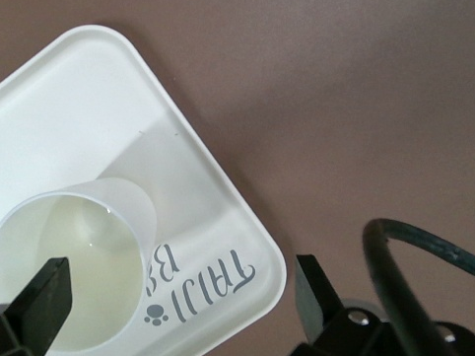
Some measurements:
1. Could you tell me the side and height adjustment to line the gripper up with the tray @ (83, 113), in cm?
Left: 7.0 cm, up: 5.5 cm
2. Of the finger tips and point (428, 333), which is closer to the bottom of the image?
Point (428, 333)
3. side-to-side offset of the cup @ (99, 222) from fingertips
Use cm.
Left: 6.1 cm
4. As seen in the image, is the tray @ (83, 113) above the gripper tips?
Yes
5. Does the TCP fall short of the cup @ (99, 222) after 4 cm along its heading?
Yes
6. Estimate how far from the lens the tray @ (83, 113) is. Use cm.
Approx. 25.2 cm
